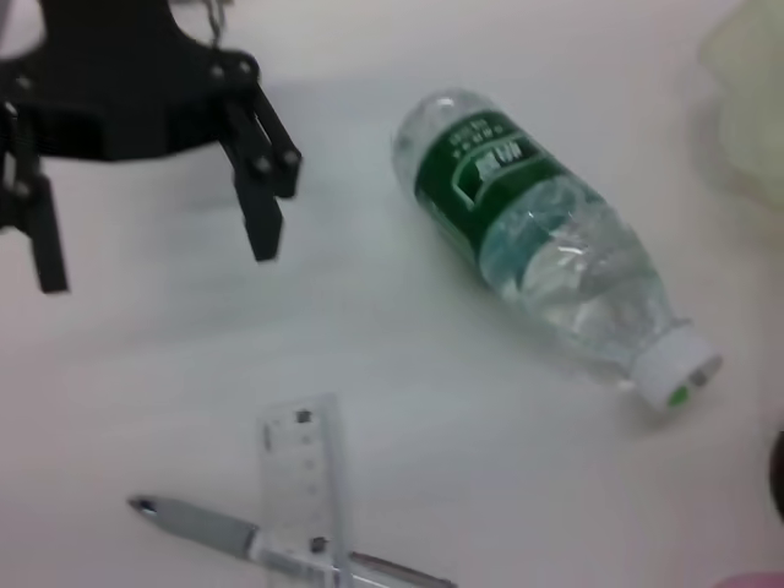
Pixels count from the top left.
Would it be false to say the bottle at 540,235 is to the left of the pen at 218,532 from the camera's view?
yes
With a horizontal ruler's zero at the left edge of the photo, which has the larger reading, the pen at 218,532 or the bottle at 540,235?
the bottle
